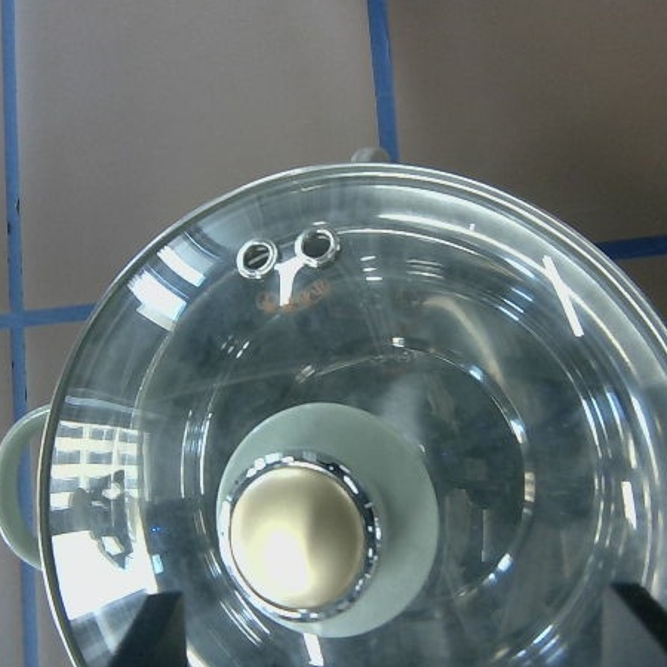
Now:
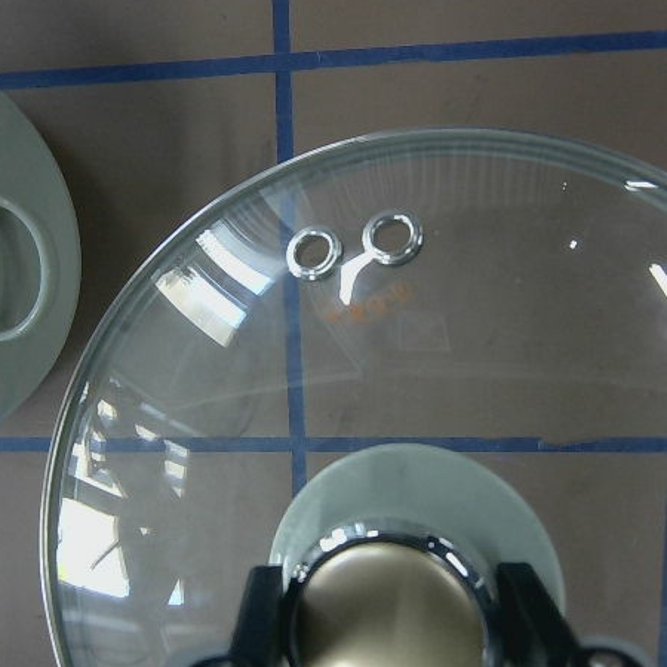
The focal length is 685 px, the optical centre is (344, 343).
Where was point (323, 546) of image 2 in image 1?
moved
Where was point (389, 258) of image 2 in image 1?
moved
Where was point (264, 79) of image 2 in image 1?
out of view
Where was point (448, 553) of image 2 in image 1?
moved
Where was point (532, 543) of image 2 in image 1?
moved
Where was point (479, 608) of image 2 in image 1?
moved
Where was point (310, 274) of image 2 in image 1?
moved
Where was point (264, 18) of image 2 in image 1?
out of view
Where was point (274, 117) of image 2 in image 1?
out of view
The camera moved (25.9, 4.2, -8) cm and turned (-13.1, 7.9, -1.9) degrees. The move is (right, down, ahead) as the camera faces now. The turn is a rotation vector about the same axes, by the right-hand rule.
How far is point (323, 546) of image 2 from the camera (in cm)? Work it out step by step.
Match in image 1: it moved, so can't triangulate
Depth by eye ≈ 13.6 cm
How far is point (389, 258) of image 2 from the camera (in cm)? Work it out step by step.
Match in image 1: it moved, so can't triangulate
Depth by eye ≈ 22.9 cm
